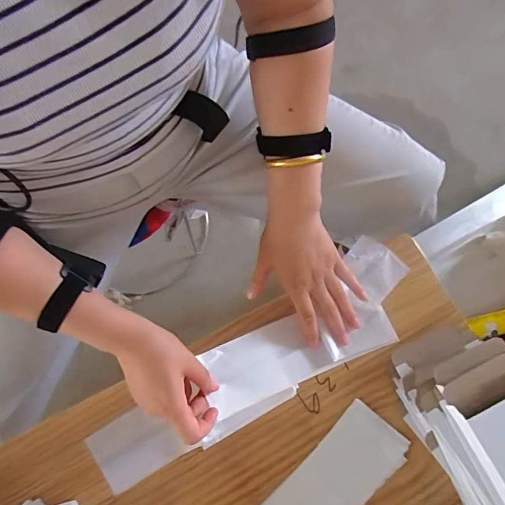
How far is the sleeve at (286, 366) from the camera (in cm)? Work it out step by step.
Opposite edges: (206, 398), (387, 316)
Actual size ≈ 23.7 cm
Size in pixels = sqrt((387 - 206)^2 + (398 - 316)^2) = 199 px
Focal length ≈ 420 px
Distance from the camera = focal length * actual size / size in pixels = 420 * 23.7 / 199 = 50.0 cm
